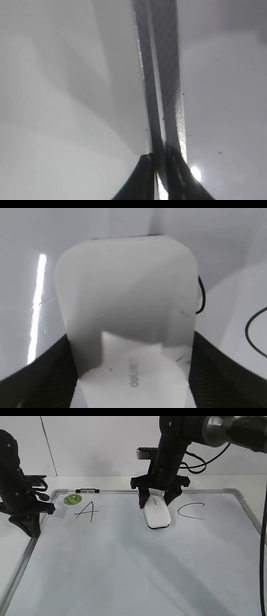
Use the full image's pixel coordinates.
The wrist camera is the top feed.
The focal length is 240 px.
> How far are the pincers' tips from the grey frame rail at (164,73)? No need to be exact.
~5 centimeters.
